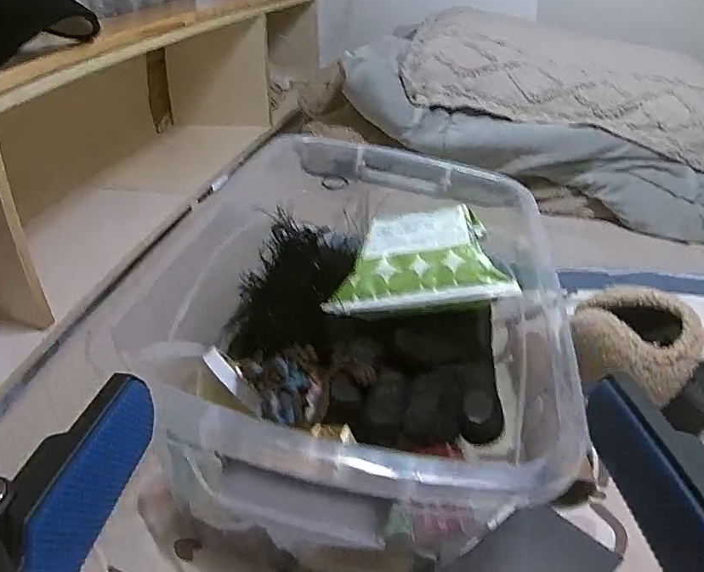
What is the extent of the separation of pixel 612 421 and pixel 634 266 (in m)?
0.73

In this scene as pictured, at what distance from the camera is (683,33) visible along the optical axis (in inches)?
39.33

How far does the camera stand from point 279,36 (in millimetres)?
1268

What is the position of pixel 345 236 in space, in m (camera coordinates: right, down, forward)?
(-0.006, -0.049, 0.526)

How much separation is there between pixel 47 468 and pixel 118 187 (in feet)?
2.86

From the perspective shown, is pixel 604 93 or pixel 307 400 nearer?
pixel 307 400

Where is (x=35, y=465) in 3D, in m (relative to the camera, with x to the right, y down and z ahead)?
(-0.055, 0.033, 0.076)

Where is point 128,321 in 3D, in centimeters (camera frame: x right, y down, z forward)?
(-12.6, 2.2, 27.7)

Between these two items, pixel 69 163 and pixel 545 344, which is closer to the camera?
pixel 545 344

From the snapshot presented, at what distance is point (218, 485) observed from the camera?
24.2cm

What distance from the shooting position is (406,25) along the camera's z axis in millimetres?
1186

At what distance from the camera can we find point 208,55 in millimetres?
1000

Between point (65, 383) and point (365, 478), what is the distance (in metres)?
0.43

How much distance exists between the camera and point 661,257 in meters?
0.74

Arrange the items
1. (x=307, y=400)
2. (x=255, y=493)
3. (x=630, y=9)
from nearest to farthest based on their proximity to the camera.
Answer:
(x=255, y=493) < (x=307, y=400) < (x=630, y=9)

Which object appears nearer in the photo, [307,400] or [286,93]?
[307,400]

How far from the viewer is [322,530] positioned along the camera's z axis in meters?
0.22

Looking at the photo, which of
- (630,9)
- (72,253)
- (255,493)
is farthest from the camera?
(630,9)

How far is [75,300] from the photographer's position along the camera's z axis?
577 millimetres

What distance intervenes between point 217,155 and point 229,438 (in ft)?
2.65

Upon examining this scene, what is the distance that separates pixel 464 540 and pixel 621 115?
0.77 metres

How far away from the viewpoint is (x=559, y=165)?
0.82 meters

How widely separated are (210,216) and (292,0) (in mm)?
908
